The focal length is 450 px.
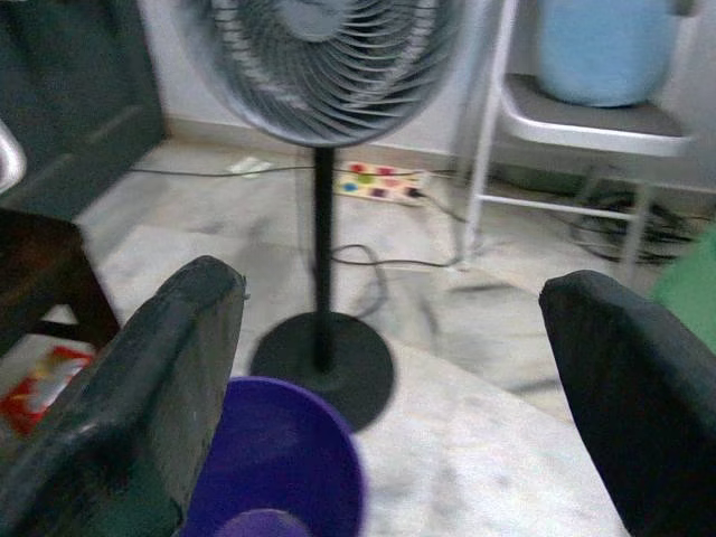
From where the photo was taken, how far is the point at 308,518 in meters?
0.682

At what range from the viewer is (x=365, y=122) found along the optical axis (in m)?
0.435

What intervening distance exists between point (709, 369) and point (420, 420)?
33.03 inches

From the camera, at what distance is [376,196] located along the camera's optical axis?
1367mm

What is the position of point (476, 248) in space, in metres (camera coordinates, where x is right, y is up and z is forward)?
(0.321, 0.045, 1.210)

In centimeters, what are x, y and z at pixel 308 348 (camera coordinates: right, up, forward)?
(-10.0, -17.0, 92.6)

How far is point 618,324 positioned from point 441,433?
0.825 meters

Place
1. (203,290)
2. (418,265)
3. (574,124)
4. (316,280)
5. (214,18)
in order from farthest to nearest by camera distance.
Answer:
(418,265), (574,124), (316,280), (214,18), (203,290)

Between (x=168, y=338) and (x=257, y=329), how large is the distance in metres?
0.939

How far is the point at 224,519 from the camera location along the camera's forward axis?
0.680m

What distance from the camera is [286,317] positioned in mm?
1007

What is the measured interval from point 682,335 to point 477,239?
1.207 m

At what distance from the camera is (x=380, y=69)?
1.357 feet

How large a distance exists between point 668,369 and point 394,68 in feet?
1.315

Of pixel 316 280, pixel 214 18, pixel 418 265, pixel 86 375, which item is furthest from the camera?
pixel 418 265

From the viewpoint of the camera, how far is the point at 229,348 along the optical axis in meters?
0.092

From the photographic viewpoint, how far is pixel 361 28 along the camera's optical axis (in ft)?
1.290

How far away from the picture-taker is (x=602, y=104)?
0.968 m

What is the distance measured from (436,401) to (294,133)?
2.048 feet

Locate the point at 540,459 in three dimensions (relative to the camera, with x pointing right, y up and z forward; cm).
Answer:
(33.4, -35.0, 80.9)

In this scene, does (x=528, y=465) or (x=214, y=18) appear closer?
(x=214, y=18)

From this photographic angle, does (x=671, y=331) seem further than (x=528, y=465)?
No

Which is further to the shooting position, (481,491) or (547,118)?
(547,118)
